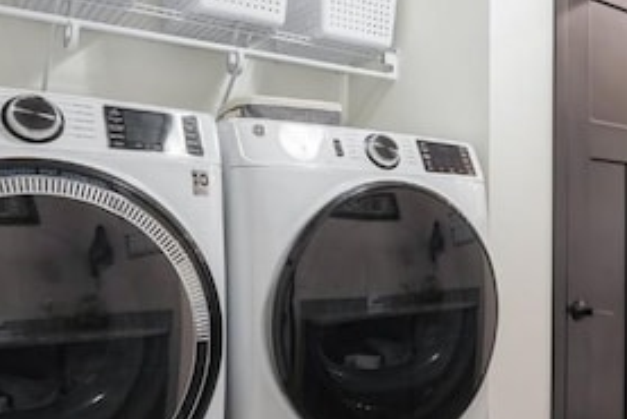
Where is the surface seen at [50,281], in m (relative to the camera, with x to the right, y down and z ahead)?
(-0.43, 0.13, 1.27)

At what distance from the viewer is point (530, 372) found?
1959 millimetres

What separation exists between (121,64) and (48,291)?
103 cm

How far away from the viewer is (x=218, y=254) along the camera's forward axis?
4.69 ft

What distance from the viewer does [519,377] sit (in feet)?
6.35

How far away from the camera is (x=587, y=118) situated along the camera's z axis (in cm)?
213

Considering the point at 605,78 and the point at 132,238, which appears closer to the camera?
the point at 132,238

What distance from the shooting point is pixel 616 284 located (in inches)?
85.9

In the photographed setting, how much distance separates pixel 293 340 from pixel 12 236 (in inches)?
21.5

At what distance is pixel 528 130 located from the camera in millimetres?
1978

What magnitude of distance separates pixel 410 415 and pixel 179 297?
619 mm

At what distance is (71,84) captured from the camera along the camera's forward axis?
6.81ft

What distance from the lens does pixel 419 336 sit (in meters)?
1.63

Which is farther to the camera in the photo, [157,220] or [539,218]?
[539,218]

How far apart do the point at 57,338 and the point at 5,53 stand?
40.8 inches

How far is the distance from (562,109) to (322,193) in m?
0.95

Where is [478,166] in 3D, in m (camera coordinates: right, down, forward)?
(0.45, -0.12, 1.84)

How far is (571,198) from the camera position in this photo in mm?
2075

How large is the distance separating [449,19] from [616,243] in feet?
3.00

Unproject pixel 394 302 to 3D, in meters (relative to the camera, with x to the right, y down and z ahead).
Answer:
(0.19, 0.22, 1.60)

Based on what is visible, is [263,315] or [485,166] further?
[485,166]
